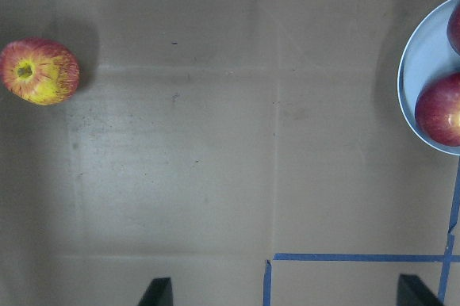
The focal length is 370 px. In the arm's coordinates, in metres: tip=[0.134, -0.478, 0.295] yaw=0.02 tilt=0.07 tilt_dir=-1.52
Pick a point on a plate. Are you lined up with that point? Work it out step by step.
Plate: pixel (429, 59)
Spot straight below the gripper: (266, 158)
Error right in the picture ≈ 0.187 m
Error up in the picture ≈ 0.115 m
Picture right, in the arm's axes = (cos(yaw), sin(yaw)) = (cos(0.02), sin(0.02)) = (1.000, 0.020)
Picture up, in the arm's axes = (-sin(yaw), cos(yaw)) = (-0.020, 1.000)
Move = error right × picture right + error up × picture up = 0.187 × (1.000, 0.020) + 0.115 × (-0.020, 1.000) = (0.185, 0.119) m
Goal = tip + move = (0.134, -0.478) + (0.185, 0.119) = (0.319, -0.359) m
Length of the move = √(0.185² + 0.119²) = 0.220 m
Lined up (within 0.02 m)? 0.220 ≥ 0.02, so no
